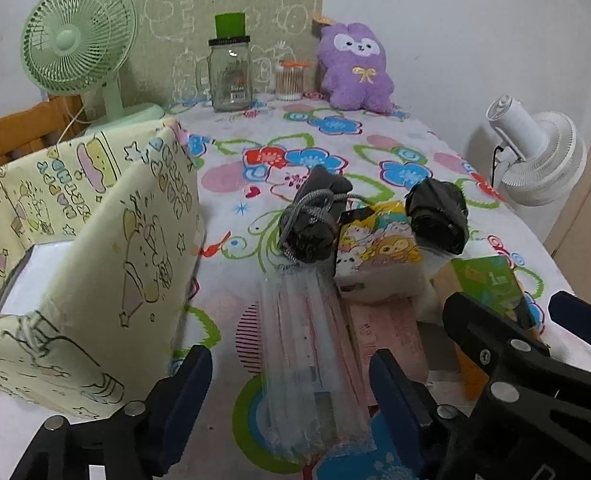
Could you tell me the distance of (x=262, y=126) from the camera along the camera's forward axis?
0.417 meters

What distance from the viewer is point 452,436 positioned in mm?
56

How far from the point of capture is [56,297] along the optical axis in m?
0.061

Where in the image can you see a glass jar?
(230, 77)

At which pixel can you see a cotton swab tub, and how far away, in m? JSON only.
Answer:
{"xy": [291, 83], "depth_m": 0.520}

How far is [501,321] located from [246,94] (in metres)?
0.506

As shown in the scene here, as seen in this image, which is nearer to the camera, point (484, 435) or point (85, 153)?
point (484, 435)

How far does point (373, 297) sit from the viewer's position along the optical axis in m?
0.161

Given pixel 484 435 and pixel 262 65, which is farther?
pixel 262 65

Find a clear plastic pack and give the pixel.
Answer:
[310,360]

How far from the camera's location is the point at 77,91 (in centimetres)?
34.6

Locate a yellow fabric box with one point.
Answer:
(58, 264)

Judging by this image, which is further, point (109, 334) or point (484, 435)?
point (109, 334)

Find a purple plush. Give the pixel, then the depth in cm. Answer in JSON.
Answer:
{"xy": [354, 68], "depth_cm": 46.4}

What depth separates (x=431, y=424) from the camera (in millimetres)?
63

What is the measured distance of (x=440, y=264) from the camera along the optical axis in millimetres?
173

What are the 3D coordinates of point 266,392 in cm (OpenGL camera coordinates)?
(-1.5, -7.7, -13.5)

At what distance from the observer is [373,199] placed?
0.270 metres

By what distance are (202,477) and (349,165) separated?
31.1 centimetres

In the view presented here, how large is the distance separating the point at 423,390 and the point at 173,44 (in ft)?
2.269

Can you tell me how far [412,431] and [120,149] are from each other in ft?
0.705

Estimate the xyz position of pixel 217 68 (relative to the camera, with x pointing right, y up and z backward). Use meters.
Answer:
(-0.128, 0.295, -0.429)

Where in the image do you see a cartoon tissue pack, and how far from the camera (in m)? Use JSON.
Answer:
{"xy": [376, 254], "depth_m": 0.161}
